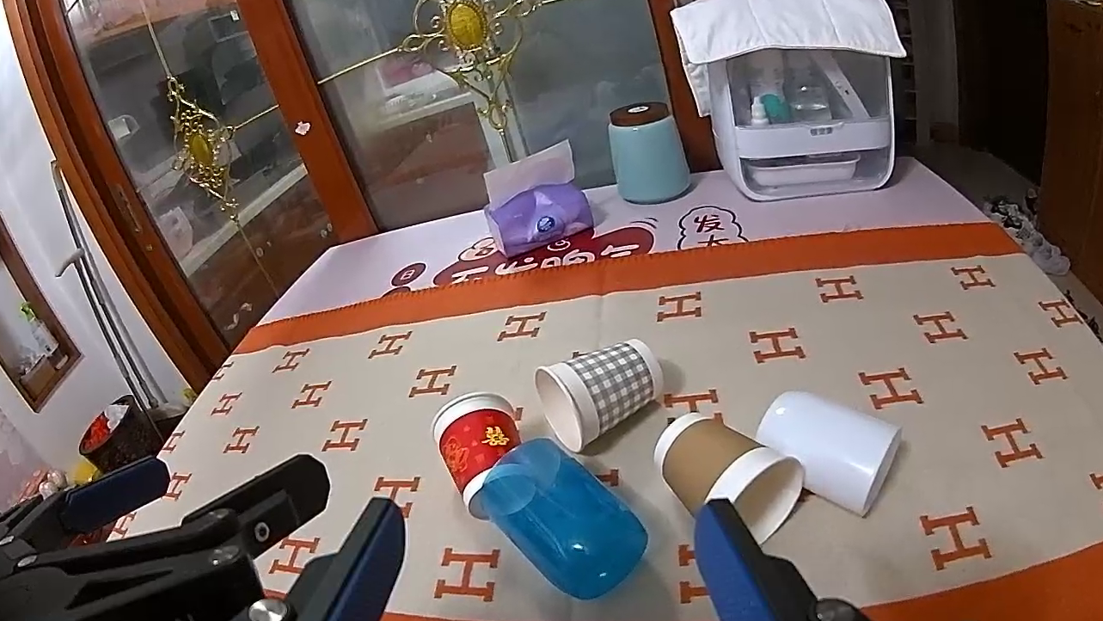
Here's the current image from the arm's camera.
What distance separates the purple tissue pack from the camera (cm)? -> 69.7
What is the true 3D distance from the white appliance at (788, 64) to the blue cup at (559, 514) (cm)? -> 61.5
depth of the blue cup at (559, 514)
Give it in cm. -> 31.4
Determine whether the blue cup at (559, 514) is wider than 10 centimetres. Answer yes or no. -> no
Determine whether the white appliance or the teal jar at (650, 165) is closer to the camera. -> white appliance
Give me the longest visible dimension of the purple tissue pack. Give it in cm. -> 13.9
